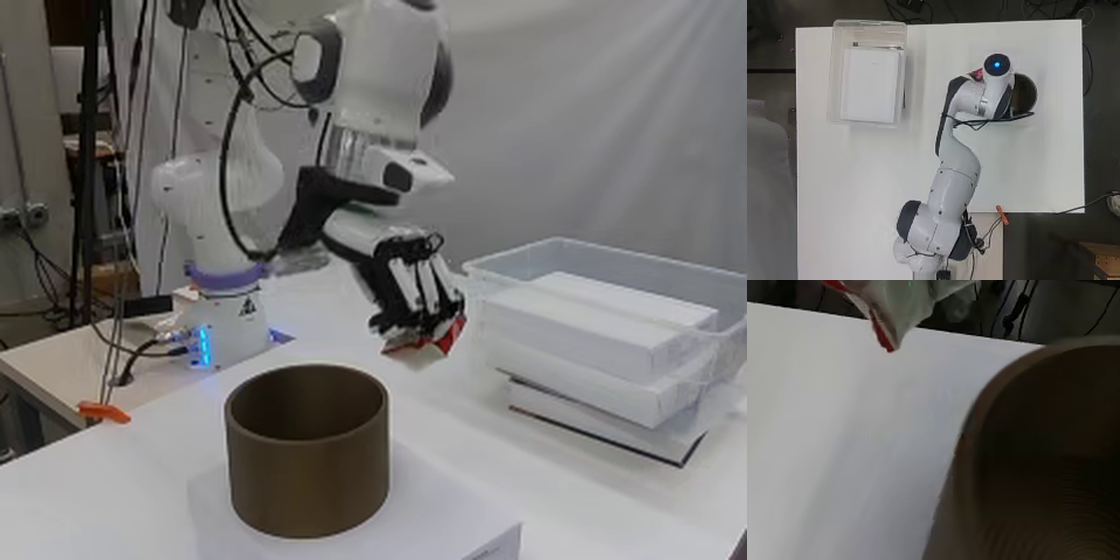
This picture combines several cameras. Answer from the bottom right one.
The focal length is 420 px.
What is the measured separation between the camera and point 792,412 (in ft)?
1.301

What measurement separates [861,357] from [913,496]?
0.585 feet

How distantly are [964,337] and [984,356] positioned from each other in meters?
0.038

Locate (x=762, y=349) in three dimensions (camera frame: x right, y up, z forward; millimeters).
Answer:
(-181, 75, 444)

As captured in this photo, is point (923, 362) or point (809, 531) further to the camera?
point (923, 362)

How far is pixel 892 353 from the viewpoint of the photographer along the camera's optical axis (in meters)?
0.468

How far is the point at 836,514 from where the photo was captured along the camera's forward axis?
1.106ft

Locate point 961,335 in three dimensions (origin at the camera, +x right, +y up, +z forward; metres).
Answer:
(0.034, 0.102, 0.504)

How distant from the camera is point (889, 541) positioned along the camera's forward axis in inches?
12.95

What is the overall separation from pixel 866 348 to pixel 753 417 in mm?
147

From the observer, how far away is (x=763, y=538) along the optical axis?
0.316 metres

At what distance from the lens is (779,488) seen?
345 mm

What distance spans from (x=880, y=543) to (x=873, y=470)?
0.221 feet

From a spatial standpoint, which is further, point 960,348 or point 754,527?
point 960,348

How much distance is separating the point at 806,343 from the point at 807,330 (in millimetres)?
24

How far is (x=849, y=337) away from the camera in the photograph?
47.5 cm

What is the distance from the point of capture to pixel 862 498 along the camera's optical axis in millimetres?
349

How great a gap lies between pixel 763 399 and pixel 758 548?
0.149 m

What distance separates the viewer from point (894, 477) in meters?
0.367

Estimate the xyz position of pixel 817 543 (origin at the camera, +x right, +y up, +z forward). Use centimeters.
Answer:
(-8.9, -9.4, 32.0)

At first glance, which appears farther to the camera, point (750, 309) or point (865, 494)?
point (750, 309)
